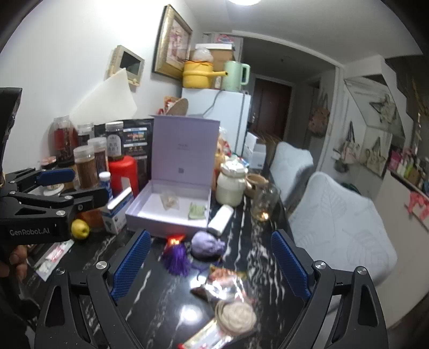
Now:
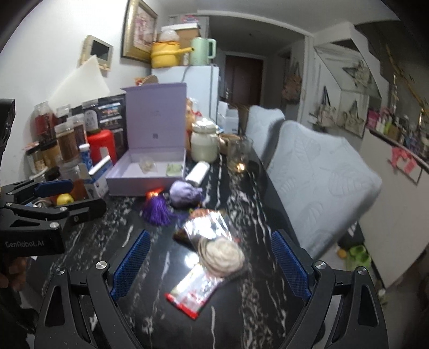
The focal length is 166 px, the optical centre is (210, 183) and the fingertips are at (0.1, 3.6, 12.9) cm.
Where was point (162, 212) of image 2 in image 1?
[182, 263]
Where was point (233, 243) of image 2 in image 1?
[248, 307]
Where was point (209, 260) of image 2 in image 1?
[224, 321]
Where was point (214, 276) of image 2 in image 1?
[226, 335]
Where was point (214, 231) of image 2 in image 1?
[233, 295]
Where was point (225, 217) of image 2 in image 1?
[244, 281]
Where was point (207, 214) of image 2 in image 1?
[227, 275]
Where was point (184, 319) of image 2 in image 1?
out of view
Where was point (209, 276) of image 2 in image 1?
[221, 334]
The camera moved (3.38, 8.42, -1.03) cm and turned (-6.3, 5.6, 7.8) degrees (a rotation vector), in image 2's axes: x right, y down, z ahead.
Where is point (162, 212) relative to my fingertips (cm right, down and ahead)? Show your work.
Same point in image 1: (182, 263)
Lens distortion: too large to triangulate
Estimated depth ≈ 35.4 cm
Right of the camera ≈ -10.8 cm
Down from the camera ≈ 6.5 cm
Offset = (right, down, depth) - fingertips = (-10.8, 6.5, 35.4) - (0.1, 3.6, 12.9) = (-10.9, 2.9, 22.5) cm
Between the fingers? no
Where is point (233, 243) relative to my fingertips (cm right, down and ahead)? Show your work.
Same point in image 1: (248, 307)
Lens distortion: too large to triangulate
Estimated depth ≈ 27.2 cm
Right of the camera ≈ 3.9 cm
Down from the camera ≈ 10.3 cm
Offset = (right, down, depth) - fingertips = (3.9, 10.3, 27.2) - (0.1, 3.6, 12.9) = (3.8, 6.7, 14.3) cm
Between the fingers? no
